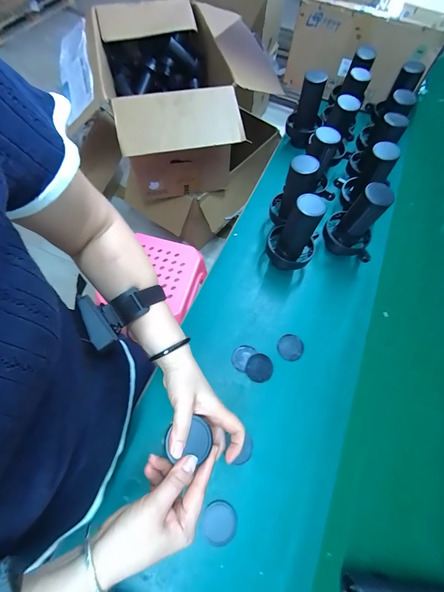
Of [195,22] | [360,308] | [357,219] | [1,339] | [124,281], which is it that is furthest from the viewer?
[195,22]

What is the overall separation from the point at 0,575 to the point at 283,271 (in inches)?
22.02

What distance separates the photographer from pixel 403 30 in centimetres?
71.0

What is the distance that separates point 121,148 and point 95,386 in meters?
0.701

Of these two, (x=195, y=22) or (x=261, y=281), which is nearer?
(x=261, y=281)

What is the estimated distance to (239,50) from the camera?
1057mm

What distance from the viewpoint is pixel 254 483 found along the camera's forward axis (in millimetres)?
450

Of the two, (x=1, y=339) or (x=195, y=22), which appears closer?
(x=1, y=339)

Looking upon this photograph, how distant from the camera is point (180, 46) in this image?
1.033 meters

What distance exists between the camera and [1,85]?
169 mm

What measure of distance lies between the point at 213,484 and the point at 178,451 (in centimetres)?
19.4

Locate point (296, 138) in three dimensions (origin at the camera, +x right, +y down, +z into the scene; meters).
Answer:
(0.209, -0.441, 0.755)

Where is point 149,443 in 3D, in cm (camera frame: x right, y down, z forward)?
(-12.2, 24.8, 45.2)

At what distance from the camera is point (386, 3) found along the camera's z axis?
0.713 metres

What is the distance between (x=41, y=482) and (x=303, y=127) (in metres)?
0.912

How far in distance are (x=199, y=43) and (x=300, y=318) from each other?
111.6cm

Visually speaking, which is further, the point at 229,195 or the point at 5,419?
the point at 229,195

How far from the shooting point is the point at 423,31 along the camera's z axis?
2.316ft

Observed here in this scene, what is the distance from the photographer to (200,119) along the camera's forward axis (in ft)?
2.528

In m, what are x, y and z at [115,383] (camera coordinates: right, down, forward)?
(-0.146, 0.121, 0.369)

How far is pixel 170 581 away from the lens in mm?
373

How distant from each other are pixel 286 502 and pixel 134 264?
1.492ft

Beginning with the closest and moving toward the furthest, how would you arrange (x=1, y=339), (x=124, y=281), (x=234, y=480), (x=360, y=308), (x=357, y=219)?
(x=1, y=339) → (x=124, y=281) → (x=234, y=480) → (x=357, y=219) → (x=360, y=308)
